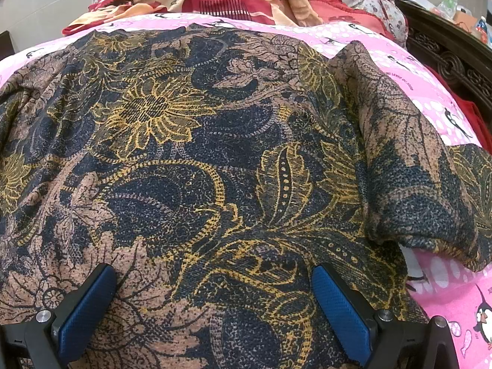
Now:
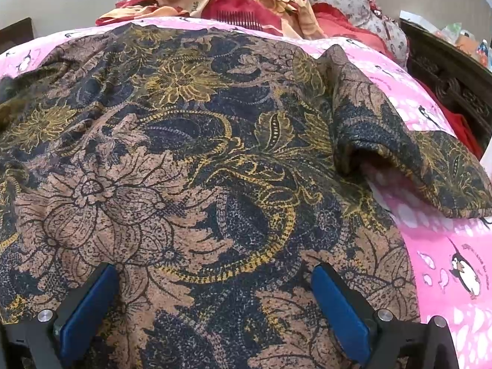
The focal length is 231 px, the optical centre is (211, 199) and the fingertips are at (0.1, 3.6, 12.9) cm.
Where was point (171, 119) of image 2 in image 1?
[142, 178]
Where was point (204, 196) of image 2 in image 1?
[192, 316]
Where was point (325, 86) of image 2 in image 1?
[341, 94]
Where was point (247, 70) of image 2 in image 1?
[240, 82]
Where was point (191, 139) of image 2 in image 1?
[169, 213]
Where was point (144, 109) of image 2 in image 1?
[107, 162]
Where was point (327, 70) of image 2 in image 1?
[348, 79]
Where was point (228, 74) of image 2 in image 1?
[215, 90]
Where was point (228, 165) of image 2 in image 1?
[222, 259]
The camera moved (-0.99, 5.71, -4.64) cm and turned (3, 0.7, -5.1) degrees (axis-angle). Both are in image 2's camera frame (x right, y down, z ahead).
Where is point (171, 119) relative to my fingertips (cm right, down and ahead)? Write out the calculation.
In image 1: (142, 178)
Lens distortion: small
With the camera's turn undone = (142, 178) rotated by (-3, -0.7, 5.1) degrees = (141, 184)
Disparity in y = 184 - 119 = 65 px
Pixels from centre = 184 - 199 = -15 px
Depth = (focal length · move down - pixels from centre · move ahead) / disparity = (231 · 5.71 - (-15) · (-4.64)) / 65 = (1319.01 - 69.6) / 65 = 1249.41 / 65 = 19.2 cm
Right of the camera ≈ -3.4 cm
Down from the camera ≈ -7.0 cm
Offset = (right, down, depth) - fingertips = (-3.4, -7.0, 19.2) - (0.1, 3.6, 12.9) = (-3.5, -10.6, 6.3) cm
Between the fingers? no
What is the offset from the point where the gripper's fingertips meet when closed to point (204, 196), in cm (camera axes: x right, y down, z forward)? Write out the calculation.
In image 1: (192, 316)
Lens distortion: large, but it has little effect on this depth
With the camera's turn undone = (192, 316) rotated by (-3, -0.7, 5.1) degrees = (177, 329)
Disparity in y = 329 - 196 = 133 px
Pixels from centre = 329 - 199 = 130 px
Depth = (focal length · move down - pixels from centre · move ahead) / disparity = (231 · 5.71 - 130 · (-4.64)) / 133 = (1319.01 - (-603.2)) / 133 = 1922.21 / 133 = 14.5 cm
Right of the camera = (x - centre x) · depth / focal length = (204 - 211) · 14.5 / 231 = -0.4 cm
Down from the camera = (y - centre y) · depth / focal length = (196 - 199) · 14.5 / 231 = -0.2 cm
Offset = (right, down, depth) - fingertips = (-0.4, -0.2, 14.5) - (0.1, 3.6, 12.9) = (-0.5, -3.8, 1.6) cm
Between the fingers? no
